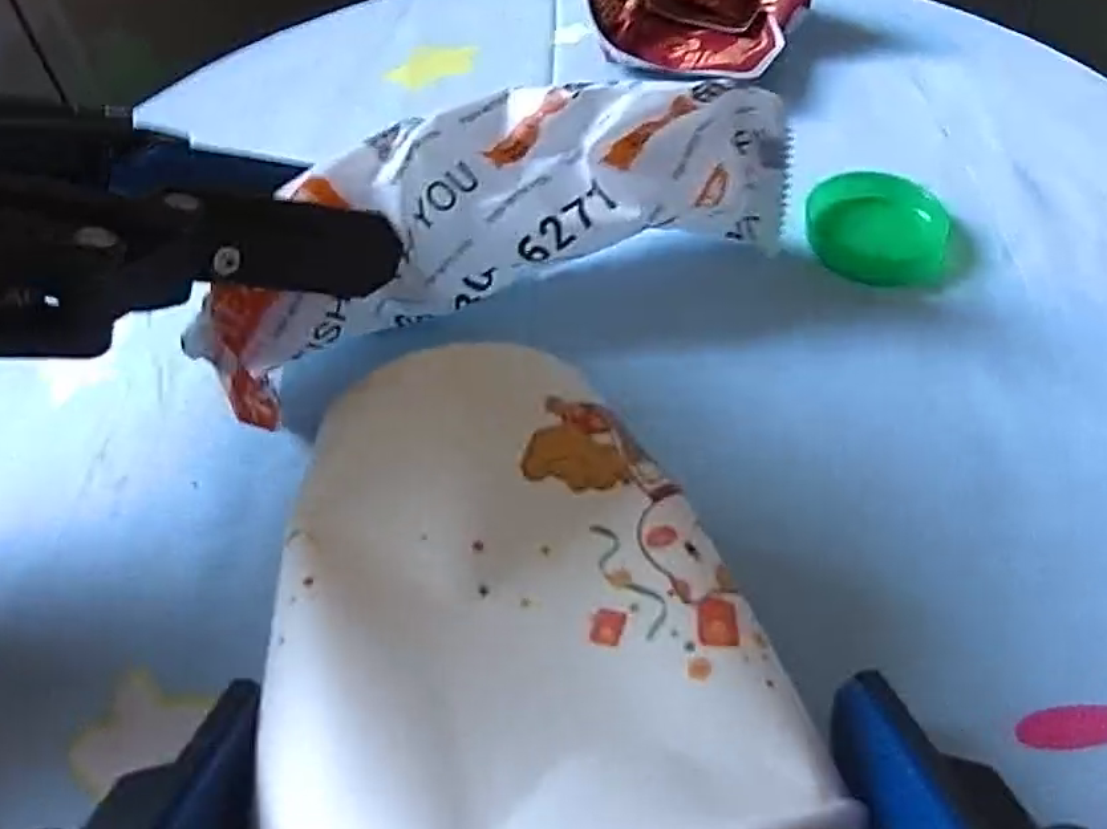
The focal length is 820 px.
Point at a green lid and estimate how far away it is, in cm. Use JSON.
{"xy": [876, 230], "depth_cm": 18.7}
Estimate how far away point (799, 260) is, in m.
0.191
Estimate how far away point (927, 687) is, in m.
0.127
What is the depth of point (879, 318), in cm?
17.5
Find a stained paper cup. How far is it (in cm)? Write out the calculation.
Location: (503, 646)
Endpoints: (270, 639), (784, 669)
Apparent size = √((784 − 270)² + (669 − 639)²) = 515 px
Physical size ≈ 6.8 cm
Depth = focal length × physical size ÷ apparent size = 820 × 6.8 ÷ 515 = 10.8 cm
